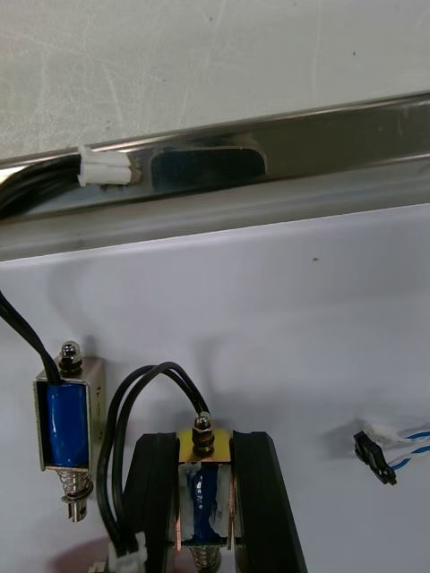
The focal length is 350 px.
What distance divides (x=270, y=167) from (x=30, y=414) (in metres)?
0.103

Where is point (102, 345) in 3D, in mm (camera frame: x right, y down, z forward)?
(-31, 20, 106)

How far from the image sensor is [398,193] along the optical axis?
0.096 meters

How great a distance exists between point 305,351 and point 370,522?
6.9cm

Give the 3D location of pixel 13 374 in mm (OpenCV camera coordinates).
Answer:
(-59, 30, 107)

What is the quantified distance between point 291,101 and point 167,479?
0.332 ft

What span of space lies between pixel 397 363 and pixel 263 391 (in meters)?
0.042

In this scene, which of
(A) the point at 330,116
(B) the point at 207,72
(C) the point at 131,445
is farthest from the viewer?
(C) the point at 131,445

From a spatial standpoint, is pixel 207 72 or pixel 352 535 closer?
pixel 207 72

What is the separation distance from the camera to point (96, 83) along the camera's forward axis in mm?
92

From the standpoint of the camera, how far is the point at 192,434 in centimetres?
9.8

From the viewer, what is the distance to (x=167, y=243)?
0.101 meters

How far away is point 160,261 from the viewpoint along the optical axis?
102 millimetres

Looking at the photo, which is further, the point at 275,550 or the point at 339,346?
the point at 339,346

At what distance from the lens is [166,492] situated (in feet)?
0.260

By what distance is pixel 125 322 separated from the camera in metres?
0.105

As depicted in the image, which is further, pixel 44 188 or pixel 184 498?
pixel 184 498

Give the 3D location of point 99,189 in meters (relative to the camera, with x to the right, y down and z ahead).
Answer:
(-0.020, -0.016, 0.065)

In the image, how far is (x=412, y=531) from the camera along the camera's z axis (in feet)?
0.400

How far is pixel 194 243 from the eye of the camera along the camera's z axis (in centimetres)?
10.1

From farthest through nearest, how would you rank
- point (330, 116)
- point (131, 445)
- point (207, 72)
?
1. point (131, 445)
2. point (207, 72)
3. point (330, 116)

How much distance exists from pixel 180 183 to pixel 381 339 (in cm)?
8.0
